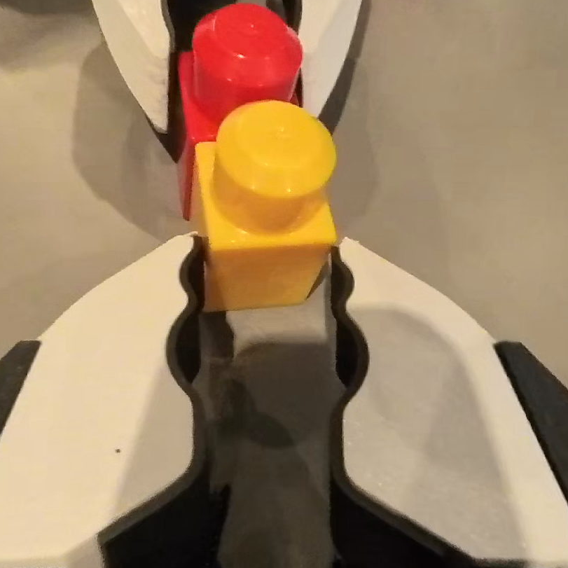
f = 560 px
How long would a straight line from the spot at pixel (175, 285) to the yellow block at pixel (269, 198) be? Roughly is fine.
3 cm

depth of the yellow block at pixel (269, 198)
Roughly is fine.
12 cm

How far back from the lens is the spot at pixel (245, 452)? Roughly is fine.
15 cm

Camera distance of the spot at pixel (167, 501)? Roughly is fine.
7 cm

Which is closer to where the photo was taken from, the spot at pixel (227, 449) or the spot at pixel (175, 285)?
the spot at pixel (175, 285)

